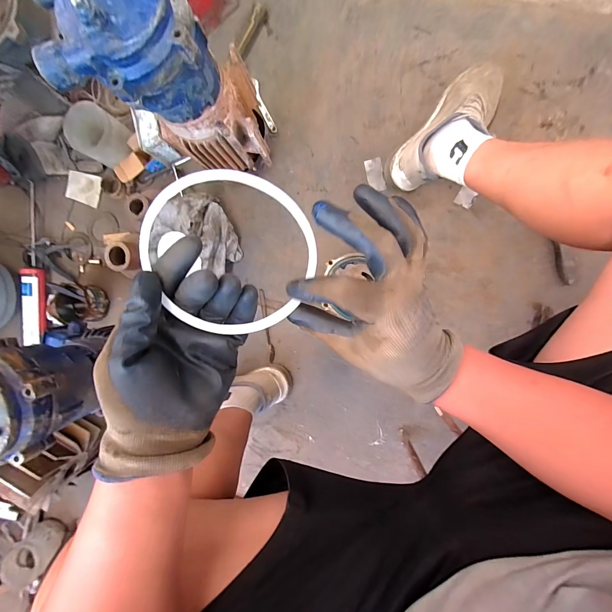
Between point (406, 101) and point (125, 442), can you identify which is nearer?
point (125, 442)

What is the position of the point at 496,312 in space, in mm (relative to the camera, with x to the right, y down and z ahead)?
(447, 16, 757)

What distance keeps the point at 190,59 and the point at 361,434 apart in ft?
2.655

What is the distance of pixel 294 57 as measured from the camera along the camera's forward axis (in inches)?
32.53

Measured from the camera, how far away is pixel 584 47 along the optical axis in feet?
2.372

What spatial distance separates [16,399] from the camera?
0.429m

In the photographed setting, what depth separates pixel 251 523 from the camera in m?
0.372

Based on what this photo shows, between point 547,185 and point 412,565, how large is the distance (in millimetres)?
513

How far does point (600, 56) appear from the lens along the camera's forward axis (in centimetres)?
72.5

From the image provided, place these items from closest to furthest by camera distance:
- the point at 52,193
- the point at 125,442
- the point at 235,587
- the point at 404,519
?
the point at 125,442 → the point at 235,587 → the point at 404,519 → the point at 52,193

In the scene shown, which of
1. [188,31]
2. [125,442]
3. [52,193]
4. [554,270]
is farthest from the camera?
[52,193]

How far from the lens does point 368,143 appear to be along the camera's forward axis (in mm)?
787

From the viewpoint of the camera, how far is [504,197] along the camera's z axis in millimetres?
522

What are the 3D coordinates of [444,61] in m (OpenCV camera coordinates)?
(0.328, -0.580, 0.767)

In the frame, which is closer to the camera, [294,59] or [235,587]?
[235,587]

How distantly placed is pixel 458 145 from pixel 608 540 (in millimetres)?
608

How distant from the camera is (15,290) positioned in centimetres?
90.0

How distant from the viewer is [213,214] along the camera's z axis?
0.797 meters

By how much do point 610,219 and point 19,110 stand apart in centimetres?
121.4

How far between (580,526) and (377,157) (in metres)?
0.751

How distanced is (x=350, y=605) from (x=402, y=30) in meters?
1.082

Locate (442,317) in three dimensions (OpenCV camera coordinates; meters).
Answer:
(0.325, 0.027, 0.772)

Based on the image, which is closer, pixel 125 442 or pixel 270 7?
pixel 125 442
